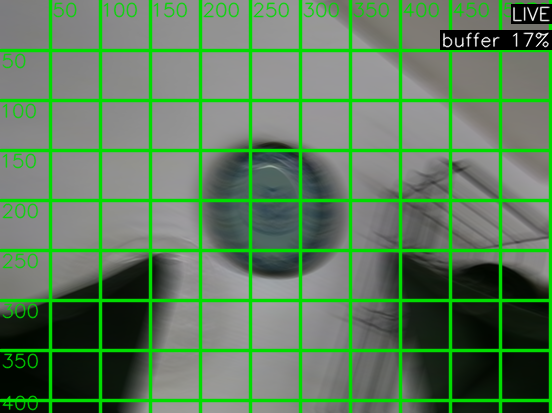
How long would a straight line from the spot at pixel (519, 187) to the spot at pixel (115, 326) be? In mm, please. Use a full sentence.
From the spot at pixel (519, 187) to the spot at pixel (115, 326) it is 723 mm.
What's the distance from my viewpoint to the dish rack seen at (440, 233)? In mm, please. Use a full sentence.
From the viewpoint of this photo, the dish rack seen at (440, 233) is 540 mm away.
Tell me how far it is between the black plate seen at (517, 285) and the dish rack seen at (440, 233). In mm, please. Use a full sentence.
The segment joining the black plate seen at (517, 285) and the dish rack seen at (440, 233) has a length of 126 mm.
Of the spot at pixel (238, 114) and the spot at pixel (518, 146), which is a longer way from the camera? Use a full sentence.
Looking at the spot at pixel (238, 114) and the spot at pixel (518, 146), the one further back is the spot at pixel (518, 146).
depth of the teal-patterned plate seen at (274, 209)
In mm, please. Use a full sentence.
The teal-patterned plate seen at (274, 209) sits 422 mm from the camera.
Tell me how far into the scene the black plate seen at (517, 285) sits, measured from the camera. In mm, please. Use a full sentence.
The estimated depth of the black plate seen at (517, 285) from the camera is 442 mm.
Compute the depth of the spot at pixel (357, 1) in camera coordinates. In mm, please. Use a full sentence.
The camera is separated from the spot at pixel (357, 1) by 483 mm.
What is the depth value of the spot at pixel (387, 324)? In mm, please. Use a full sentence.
The distance from the camera to the spot at pixel (387, 324) is 479 mm.
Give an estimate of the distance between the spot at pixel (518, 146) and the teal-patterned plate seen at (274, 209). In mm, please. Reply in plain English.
Straight-line distance, the spot at pixel (518, 146) to the teal-patterned plate seen at (274, 209): 489 mm.
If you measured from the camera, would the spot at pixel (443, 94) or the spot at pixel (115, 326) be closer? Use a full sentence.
Depth-wise, of the spot at pixel (443, 94) and the spot at pixel (115, 326), the nearer is the spot at pixel (115, 326).
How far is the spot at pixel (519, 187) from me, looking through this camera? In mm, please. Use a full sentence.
The spot at pixel (519, 187) appears at a camera distance of 644 mm.
